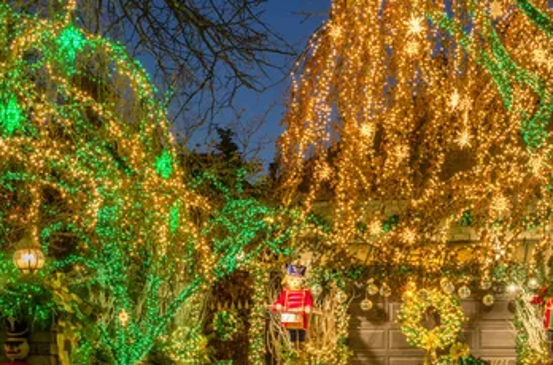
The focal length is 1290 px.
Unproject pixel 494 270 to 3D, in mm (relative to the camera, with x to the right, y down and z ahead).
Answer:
(3429, 1386, 20225)

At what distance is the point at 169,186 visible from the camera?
57.8ft

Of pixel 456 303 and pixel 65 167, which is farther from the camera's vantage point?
pixel 456 303

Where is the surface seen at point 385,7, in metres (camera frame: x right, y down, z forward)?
(1.63, -2.64, 19.36)

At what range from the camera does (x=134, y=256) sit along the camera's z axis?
61.3 ft

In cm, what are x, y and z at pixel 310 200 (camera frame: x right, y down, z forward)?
(53, 28, 1995)

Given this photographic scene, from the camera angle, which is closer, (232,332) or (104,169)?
(104,169)

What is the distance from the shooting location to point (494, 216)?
1940cm

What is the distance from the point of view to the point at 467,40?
1485 cm

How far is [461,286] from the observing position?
807 inches

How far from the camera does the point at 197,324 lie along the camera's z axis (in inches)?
781

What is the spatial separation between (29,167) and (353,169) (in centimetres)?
542

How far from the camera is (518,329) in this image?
66.0 ft

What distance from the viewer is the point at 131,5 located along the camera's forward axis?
1372 centimetres

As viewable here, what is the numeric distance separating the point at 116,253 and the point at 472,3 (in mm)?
5995

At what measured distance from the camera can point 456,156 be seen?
21162mm

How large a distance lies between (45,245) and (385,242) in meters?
5.10

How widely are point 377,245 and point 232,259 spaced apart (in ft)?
7.69

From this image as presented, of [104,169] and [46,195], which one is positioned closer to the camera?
[104,169]

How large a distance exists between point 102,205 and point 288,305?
4.02m

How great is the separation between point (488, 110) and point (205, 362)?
5.86 metres
